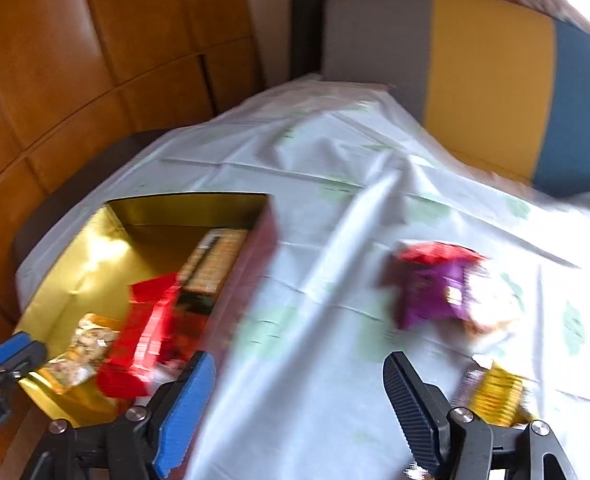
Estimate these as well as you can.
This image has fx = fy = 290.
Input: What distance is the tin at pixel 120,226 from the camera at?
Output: 38.7 centimetres
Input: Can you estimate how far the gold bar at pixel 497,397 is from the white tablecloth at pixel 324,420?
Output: 12.5 centimetres
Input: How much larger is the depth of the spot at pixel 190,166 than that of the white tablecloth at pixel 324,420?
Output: 30.7 centimetres
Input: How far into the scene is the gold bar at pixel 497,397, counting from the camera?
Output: 14.1 centimetres
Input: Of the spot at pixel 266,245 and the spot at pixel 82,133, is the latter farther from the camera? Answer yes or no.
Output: yes
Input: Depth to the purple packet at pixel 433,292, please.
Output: 20.2 centimetres
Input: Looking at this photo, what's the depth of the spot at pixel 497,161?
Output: 69.8 centimetres
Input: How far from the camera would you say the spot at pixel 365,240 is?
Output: 29.5 centimetres
